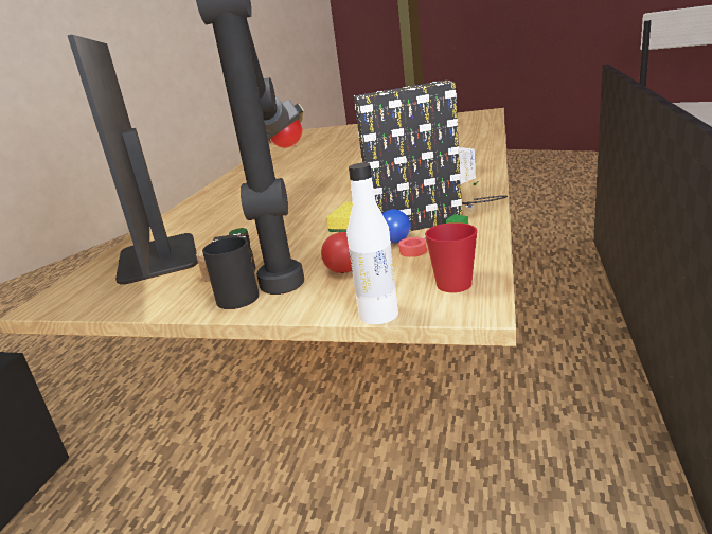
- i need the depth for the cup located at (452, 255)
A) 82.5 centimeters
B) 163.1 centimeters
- A
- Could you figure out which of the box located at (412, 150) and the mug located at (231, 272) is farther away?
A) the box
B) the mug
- A
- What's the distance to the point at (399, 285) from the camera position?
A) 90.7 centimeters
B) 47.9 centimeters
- A
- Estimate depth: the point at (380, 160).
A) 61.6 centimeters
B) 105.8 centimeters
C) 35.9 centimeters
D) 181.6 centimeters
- B
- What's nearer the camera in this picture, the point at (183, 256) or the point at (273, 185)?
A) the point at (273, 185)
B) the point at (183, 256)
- A
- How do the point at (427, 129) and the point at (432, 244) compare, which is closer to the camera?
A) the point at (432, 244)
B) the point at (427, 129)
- A
